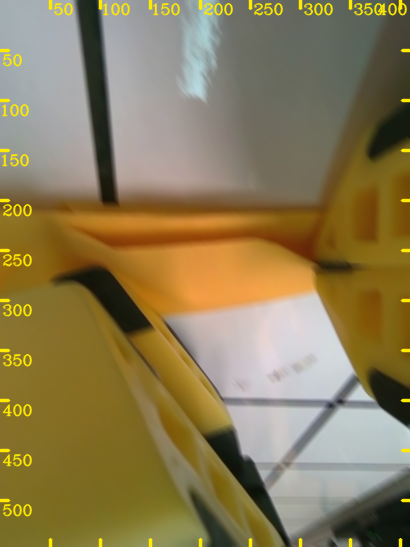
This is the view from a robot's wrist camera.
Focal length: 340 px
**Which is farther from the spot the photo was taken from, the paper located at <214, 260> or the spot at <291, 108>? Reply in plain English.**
Between the paper located at <214, 260> and the spot at <291, 108>, the greater distance from the camera belongs to the paper located at <214, 260>.

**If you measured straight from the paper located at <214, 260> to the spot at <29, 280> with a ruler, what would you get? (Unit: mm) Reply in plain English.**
Measured point to point, the paper located at <214, 260> and the spot at <29, 280> are 50 mm apart.

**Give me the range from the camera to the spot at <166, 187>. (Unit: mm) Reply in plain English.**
Seen from the camera, the spot at <166, 187> lies at a depth of 82 mm.

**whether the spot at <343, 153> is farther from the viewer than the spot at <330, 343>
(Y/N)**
N

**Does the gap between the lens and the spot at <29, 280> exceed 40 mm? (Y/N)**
Y

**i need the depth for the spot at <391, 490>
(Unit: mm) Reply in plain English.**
The spot at <391, 490> appears at a camera distance of 302 mm.

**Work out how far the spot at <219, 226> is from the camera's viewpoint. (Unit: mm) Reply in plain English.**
From the lens, the spot at <219, 226> is about 85 mm away.

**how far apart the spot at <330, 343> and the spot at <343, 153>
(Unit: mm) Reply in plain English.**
The direct distance between the spot at <330, 343> and the spot at <343, 153> works out to 78 mm.

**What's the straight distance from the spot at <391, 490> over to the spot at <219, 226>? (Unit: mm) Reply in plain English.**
The distance from the spot at <391, 490> to the spot at <219, 226> is 342 mm.

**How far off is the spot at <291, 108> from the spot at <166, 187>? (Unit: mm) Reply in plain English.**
The spot at <166, 187> and the spot at <291, 108> sit about 33 mm from each other.

